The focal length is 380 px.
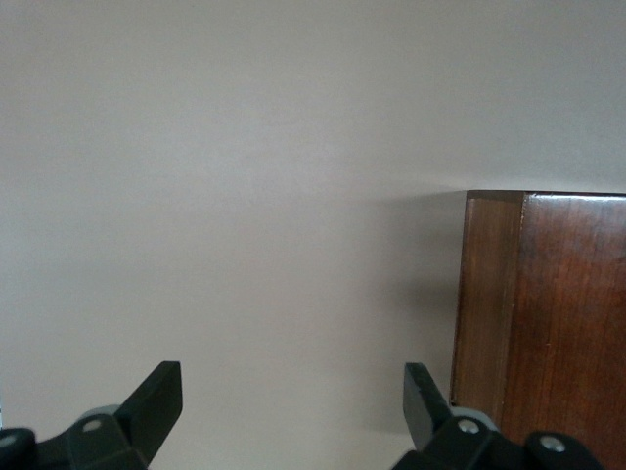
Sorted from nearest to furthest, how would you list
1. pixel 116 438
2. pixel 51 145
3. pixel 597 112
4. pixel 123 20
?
1. pixel 116 438
2. pixel 597 112
3. pixel 123 20
4. pixel 51 145

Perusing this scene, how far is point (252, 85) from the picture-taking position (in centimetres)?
59.1

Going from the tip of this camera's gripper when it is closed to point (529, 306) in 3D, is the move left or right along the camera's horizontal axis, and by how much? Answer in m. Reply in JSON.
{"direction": "right", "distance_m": 0.223}

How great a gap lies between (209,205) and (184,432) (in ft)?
1.36

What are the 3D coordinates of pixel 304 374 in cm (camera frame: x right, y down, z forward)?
(-1.9, 22.9, 64.0)

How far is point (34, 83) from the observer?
0.64 m

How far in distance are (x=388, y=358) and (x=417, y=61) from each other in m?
0.46

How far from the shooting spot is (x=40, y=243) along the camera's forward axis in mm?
673

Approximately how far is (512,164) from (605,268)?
240mm

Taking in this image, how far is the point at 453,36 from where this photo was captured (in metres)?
0.55

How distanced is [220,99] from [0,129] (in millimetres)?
403

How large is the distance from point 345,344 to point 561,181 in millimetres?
411

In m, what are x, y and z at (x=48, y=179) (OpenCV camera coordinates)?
(-0.468, -0.104, 0.656)

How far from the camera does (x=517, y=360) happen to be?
0.38 meters

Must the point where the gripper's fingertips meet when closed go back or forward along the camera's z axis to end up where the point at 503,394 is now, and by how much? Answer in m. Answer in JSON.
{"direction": "forward", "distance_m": 0.230}

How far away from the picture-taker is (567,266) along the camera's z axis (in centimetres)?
36.6

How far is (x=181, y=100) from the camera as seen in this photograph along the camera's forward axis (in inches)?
23.98

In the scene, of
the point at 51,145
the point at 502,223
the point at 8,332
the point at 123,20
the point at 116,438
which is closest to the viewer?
the point at 116,438

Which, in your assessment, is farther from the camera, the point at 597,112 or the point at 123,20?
the point at 123,20

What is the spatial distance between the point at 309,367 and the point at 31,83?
67.3 centimetres

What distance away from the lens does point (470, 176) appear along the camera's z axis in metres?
0.57

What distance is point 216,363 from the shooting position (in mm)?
658

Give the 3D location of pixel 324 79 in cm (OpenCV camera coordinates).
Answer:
(1.2, -24.3, 57.7)

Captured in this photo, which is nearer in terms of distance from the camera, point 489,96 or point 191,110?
point 489,96

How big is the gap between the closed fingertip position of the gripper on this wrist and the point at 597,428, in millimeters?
389

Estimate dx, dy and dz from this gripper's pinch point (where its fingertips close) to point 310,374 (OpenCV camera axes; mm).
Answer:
(1, 166, 475)
